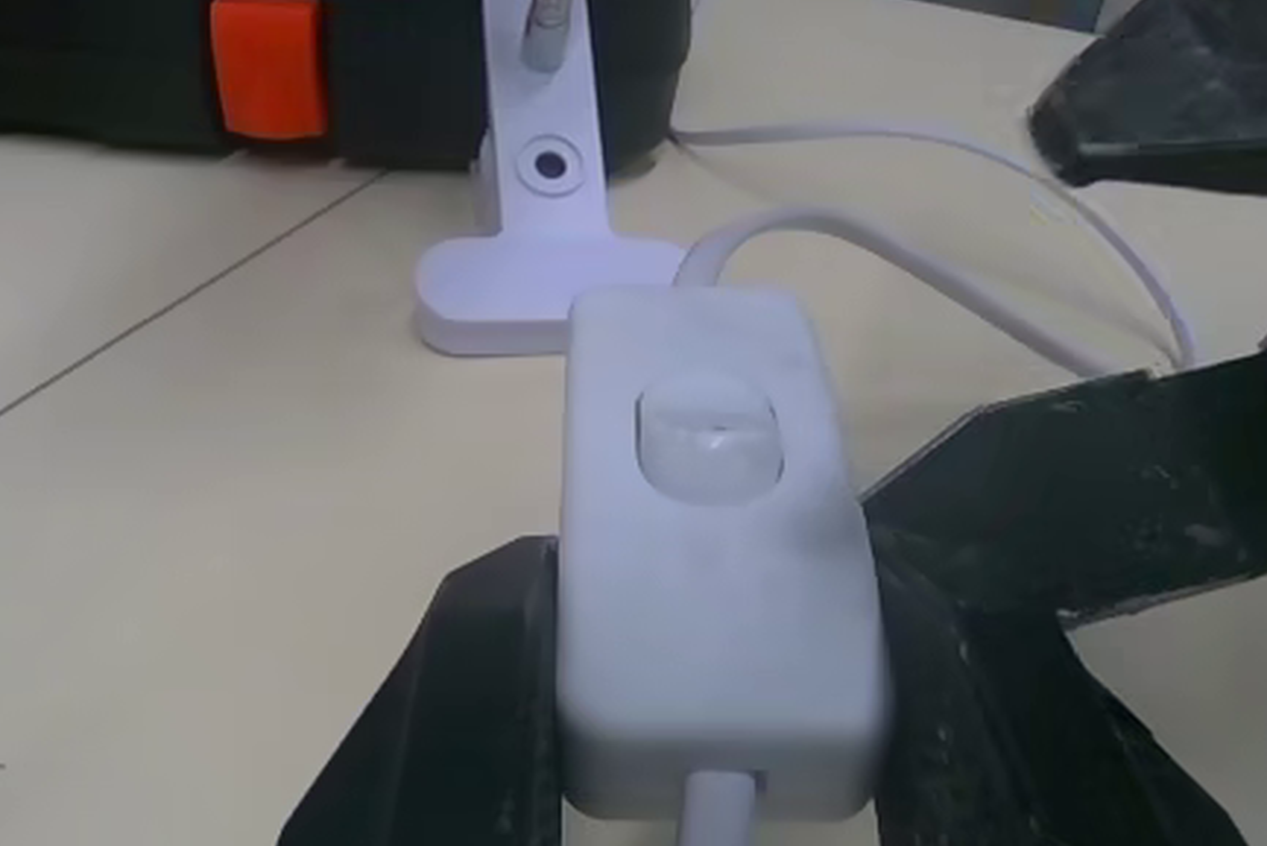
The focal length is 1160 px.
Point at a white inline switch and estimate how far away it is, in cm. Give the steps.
Location: (715, 569)
Edges: (560, 553), (870, 553)
Size in the image = 870 − 560 = 310 px
Real size ≈ 2.3 cm
Distance from the camera = focal length × real size ÷ size in the image = 1160 × 2.3 ÷ 310 = 8.6 cm
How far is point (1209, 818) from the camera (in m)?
0.064
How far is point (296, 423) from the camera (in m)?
0.259
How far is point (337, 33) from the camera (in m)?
0.332
